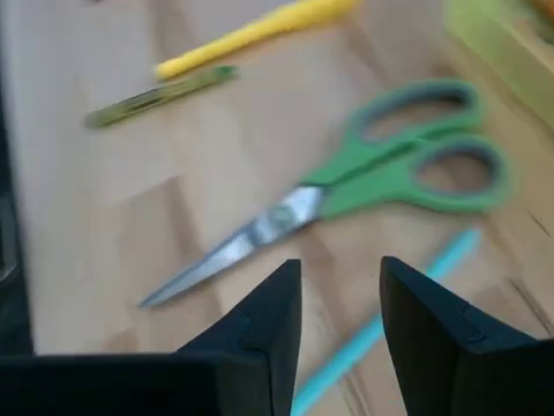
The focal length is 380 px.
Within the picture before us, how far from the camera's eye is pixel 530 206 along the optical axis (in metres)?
0.16

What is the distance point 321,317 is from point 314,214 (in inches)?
1.88

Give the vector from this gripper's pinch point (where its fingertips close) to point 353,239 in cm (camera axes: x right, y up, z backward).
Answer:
(1.8, 0.4, -6.7)

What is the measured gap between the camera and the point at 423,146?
0.584 feet

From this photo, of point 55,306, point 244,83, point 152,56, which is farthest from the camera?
point 152,56

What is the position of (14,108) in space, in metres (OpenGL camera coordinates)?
(-0.174, 0.066, -0.258)

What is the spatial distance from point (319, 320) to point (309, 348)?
0.01m

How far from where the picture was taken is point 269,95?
8.54 inches

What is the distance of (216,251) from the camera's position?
18.5 centimetres

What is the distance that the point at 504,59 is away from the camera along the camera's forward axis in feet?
0.62

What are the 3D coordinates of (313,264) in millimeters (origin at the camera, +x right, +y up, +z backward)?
(18, -27, -175)

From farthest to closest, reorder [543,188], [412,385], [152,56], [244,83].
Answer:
[152,56]
[244,83]
[543,188]
[412,385]

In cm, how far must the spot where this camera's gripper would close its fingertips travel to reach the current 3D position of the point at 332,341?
6.6

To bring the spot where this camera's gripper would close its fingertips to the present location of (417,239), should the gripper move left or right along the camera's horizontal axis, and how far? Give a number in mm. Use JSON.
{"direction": "right", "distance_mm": 47}

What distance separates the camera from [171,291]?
0.18 metres

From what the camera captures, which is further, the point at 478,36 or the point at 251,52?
the point at 251,52

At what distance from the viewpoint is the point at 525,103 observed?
181 mm

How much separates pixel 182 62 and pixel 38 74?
0.11 m

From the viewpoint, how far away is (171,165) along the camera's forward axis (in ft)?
0.70

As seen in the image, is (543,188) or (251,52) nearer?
(543,188)

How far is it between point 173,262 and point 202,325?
36mm

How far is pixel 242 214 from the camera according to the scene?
19.3 cm

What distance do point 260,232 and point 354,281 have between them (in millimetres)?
51

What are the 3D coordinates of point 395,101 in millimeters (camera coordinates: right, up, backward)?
(63, 57, -194)

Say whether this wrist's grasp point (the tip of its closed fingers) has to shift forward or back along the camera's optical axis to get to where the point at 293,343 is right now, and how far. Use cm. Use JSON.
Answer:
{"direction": "back", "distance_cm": 2.7}

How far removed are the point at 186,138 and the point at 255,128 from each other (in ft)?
0.14

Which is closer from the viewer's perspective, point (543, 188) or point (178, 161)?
point (543, 188)
